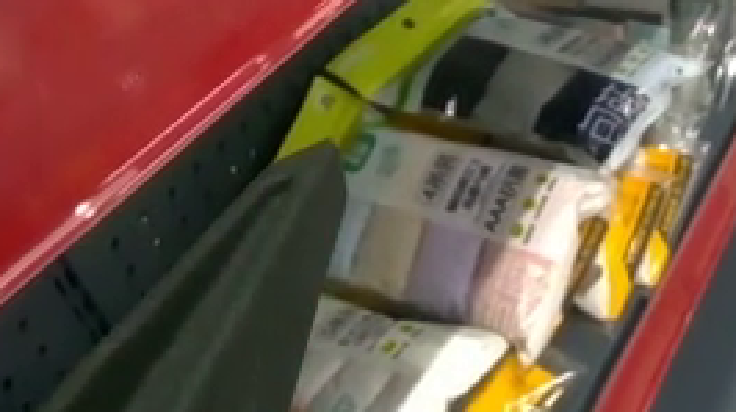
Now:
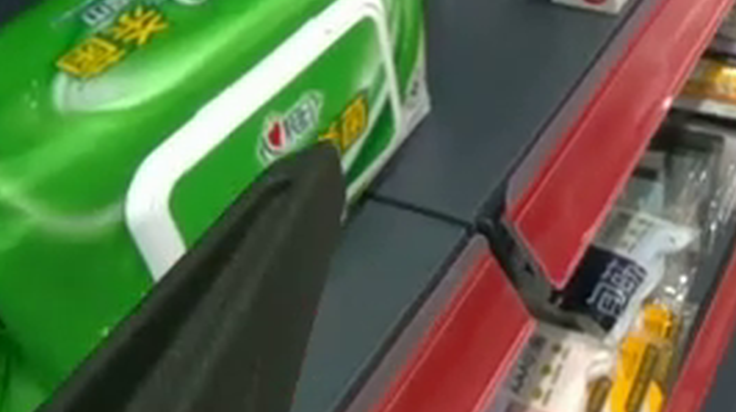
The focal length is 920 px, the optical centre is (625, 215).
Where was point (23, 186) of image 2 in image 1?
out of view
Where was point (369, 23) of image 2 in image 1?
out of view
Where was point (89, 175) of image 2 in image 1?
out of view
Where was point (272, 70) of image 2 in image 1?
out of view
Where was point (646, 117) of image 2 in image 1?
out of view
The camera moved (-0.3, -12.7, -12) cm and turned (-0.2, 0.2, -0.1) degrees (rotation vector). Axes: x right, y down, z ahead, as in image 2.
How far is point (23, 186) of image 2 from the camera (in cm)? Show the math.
Match in image 1: out of view, so can't triangulate
Depth ~ 21.1 cm
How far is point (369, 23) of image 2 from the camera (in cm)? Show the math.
Match in image 1: out of view, so can't triangulate
Depth ~ 29.9 cm
